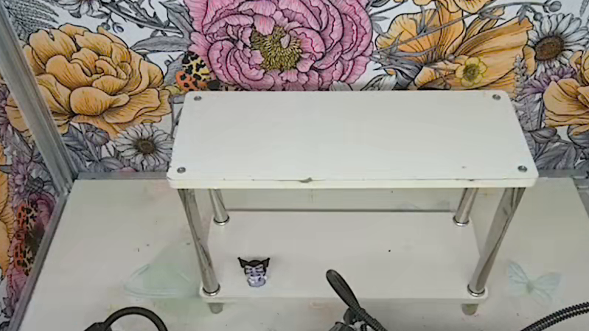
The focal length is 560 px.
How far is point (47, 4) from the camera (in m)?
0.960
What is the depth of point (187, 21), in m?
0.987
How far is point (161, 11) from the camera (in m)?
0.967
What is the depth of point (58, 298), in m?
1.024
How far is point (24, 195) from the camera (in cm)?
109.1
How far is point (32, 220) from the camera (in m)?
1.117
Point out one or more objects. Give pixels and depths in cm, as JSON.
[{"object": "purple black-eared figure toy", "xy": [256, 271], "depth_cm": 92.7}, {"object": "white two-tier shelf", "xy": [293, 197], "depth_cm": 117.7}]
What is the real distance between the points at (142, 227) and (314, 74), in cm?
45.7
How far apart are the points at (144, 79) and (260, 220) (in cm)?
35.2
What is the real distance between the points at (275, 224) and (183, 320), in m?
0.244
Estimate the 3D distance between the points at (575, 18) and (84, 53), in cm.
89.2
